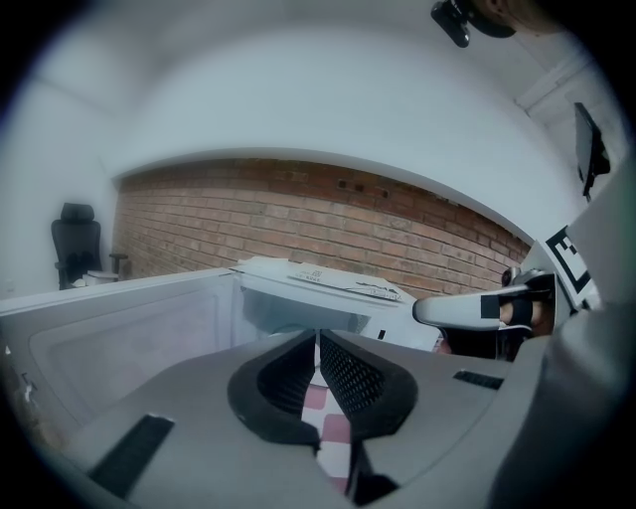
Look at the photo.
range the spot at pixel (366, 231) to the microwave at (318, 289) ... 17.0 in
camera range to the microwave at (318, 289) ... 10.8 in
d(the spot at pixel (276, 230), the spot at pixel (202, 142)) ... 23.4 in
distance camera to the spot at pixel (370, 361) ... 2.5 in
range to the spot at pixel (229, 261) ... 26.6 in
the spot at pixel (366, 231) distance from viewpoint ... 24.3 in
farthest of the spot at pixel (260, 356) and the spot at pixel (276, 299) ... the spot at pixel (276, 299)
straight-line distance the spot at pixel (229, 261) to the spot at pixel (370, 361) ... 30.3 in
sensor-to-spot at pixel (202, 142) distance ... 20.3 in
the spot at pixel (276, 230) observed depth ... 25.5 in
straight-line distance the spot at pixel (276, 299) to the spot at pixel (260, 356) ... 19.5 in
